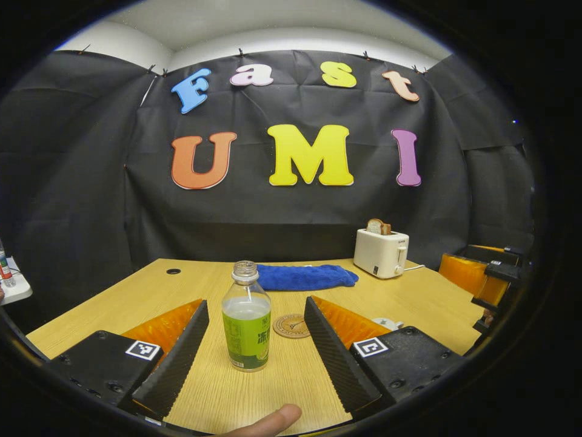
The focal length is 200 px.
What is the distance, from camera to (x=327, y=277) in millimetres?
527

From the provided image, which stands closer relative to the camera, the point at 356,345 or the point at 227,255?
the point at 356,345

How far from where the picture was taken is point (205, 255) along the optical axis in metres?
0.694

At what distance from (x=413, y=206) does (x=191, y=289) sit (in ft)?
3.008

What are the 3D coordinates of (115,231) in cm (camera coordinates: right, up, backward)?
(-69.3, -5.9, -52.7)

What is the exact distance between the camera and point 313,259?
0.746 m

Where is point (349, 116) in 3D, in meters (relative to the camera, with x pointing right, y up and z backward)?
(0.275, 0.487, -0.693)

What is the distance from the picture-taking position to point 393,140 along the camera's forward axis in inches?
27.66

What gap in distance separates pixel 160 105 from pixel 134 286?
0.897 metres

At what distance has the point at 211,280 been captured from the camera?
0.505 meters

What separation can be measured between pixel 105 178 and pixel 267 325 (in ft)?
2.658

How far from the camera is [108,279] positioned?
466 millimetres

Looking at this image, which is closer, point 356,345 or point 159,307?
point 356,345

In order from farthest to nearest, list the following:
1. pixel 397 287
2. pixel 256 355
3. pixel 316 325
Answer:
pixel 397 287 → pixel 256 355 → pixel 316 325

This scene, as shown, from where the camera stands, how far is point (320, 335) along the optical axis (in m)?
0.106

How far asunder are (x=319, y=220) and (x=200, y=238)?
18.23 inches

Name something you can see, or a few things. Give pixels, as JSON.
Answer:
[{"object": "wooden bench", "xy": [411, 303]}]

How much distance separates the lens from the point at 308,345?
25.4 centimetres
